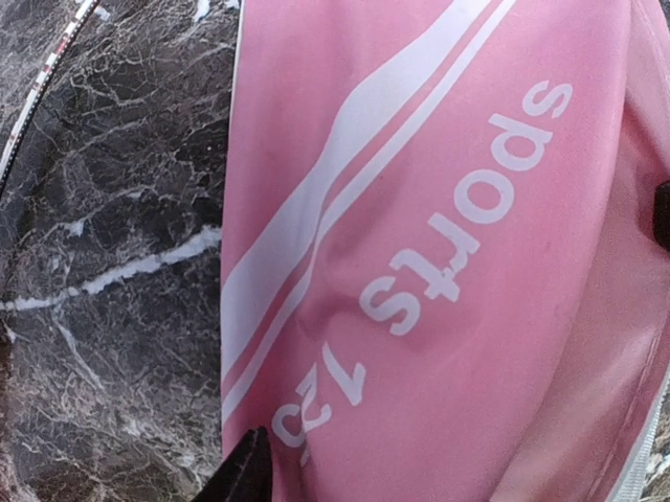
Estimate the real-world distance between the point at (x=418, y=309) and the point at (x=274, y=305). No need to be exact. Say it as you would aloud.
Answer:
Four centimetres
Estimate the real-world distance between the point at (x=434, y=231) and the point at (x=247, y=227). No need to be exact. Say it as you would aloud.
Answer:
Five centimetres
Estimate the real-world distance between the point at (x=105, y=101) and the point at (x=228, y=349). No need to be exact. Say it as you would aloud.
Answer:
Eleven centimetres
Guess how far the point at (x=418, y=309) is from the lens. No need to be exact. Say it as you would aloud.
Answer:
Ten centimetres
Tell me the distance from the viewpoint to the point at (x=109, y=114). No need to be exact. Say it as you would aloud.
Answer:
Twelve centimetres
What's the depth to the point at (x=247, y=227)? No need to be exact. Say it as you would aloud.
Answer:
Eleven centimetres
Depth of the point at (x=228, y=349) from the viewer? No need to be exact. Say it as you would aloud.
Answer:
Eleven centimetres
